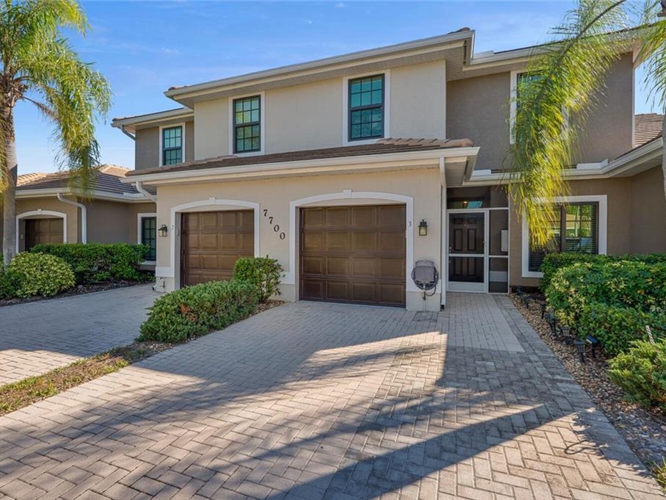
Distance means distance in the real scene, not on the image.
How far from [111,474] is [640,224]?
457 inches

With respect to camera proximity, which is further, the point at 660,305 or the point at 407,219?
the point at 407,219

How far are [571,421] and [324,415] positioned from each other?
229 centimetres

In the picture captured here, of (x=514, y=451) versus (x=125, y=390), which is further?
(x=125, y=390)

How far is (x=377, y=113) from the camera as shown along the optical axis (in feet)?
32.0

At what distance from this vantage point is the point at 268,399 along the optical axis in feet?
12.4

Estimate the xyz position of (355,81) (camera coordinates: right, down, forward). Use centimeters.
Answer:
(60, -464, 994)

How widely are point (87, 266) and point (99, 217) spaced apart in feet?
10.1

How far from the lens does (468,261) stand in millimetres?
11121

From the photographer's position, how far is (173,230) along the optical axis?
10.4 meters

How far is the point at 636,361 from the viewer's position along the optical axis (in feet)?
12.2

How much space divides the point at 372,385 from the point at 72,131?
34.1ft

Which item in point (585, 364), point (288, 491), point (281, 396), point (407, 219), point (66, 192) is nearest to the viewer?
point (288, 491)

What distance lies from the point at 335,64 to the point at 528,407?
891 cm

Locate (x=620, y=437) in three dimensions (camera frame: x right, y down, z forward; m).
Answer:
(2.44, 1.60, 3.15)

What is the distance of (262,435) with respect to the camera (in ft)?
10.2

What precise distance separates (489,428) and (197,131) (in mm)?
11723

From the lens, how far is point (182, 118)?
1325 centimetres

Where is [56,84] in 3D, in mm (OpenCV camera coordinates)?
(-7303, -4376, 9293)

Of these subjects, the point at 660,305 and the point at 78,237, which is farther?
the point at 78,237

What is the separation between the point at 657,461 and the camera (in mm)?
2838

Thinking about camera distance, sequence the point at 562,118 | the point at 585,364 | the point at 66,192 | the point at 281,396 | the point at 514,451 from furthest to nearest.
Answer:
the point at 66,192 > the point at 562,118 > the point at 585,364 > the point at 281,396 > the point at 514,451

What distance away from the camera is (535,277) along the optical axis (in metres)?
10.5
